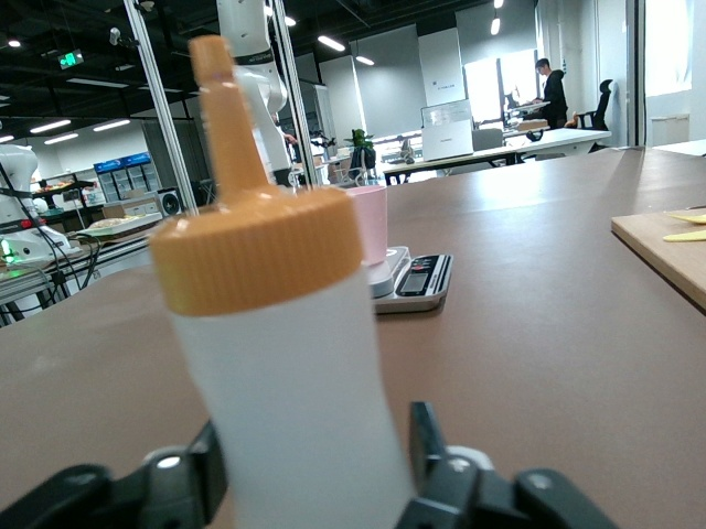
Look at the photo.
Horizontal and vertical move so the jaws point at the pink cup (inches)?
Right 1.2 inches, up 3.9 inches
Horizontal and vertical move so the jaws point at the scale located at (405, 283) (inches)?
Right 2.6 inches, up 0.3 inches
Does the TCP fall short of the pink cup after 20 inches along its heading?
Nope
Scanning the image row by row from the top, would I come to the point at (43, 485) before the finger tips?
Nope
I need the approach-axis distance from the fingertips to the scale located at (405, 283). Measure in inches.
11.5 inches
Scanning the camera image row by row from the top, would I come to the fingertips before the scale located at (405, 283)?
Nope
